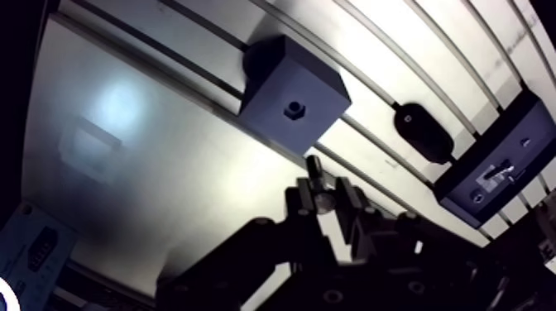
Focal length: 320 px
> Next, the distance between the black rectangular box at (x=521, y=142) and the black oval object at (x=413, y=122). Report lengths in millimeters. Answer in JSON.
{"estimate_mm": 199}
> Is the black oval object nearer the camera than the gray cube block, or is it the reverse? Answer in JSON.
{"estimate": "gray cube block"}
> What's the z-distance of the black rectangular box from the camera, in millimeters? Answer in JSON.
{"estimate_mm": 350}
